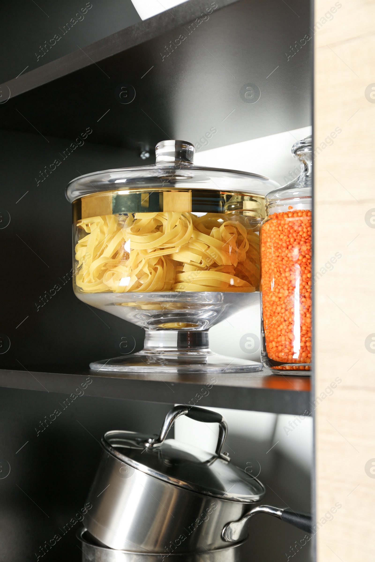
the glass pedestal base at 176,357 → the tagliatelle pasta at 166,254 length: 11.0 cm
depth reading for the glass jar of lentils at 289,271: 68.0 cm
range the stainless steel pot at 171,493 to the pedestal glass bowl at 169,255: 25.3 cm
depth at the tagliatelle pasta: 73.4 cm
the pedestal glass bowl depth from viewpoint: 73.7 cm
depth to the stainless steel pot at 171,493: 77.9 cm
the glass pedestal base compared to the spot at 2,120, nearer: The glass pedestal base
